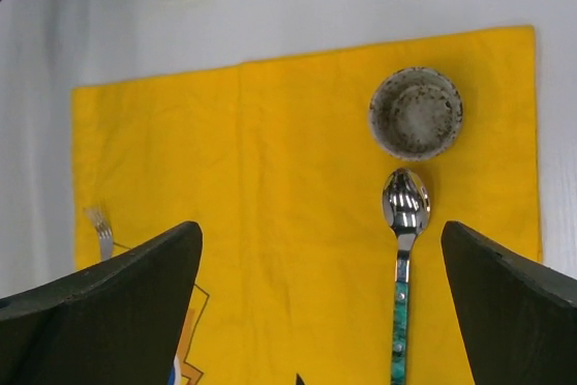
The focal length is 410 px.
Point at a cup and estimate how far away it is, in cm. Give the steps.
Pixel: (416, 113)
Edges: (369, 113), (462, 113)
Apparent size = 462 − 369 = 93 px
Physical size ≈ 7.1 cm
Depth = focal length × physical size ÷ apparent size = 410 × 7.1 ÷ 93 = 31.3 cm
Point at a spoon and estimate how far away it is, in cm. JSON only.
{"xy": [403, 304], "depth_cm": 34.4}
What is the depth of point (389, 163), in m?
0.356
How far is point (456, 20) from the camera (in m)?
0.330
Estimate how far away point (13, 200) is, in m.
0.585
